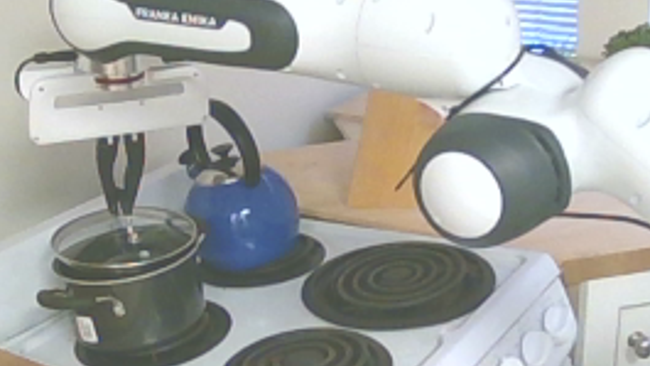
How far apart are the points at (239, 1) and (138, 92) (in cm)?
29.7
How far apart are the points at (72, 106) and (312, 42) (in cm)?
35.3
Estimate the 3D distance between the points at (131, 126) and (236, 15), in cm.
31.5
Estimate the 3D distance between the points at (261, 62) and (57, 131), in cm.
33.3
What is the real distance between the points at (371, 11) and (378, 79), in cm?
5.7
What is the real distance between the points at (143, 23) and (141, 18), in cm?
0.5
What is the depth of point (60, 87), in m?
1.02
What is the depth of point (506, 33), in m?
0.74
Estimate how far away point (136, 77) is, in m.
1.04
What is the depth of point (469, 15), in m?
0.73
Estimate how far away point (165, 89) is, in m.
1.07
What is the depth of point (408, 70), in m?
0.76
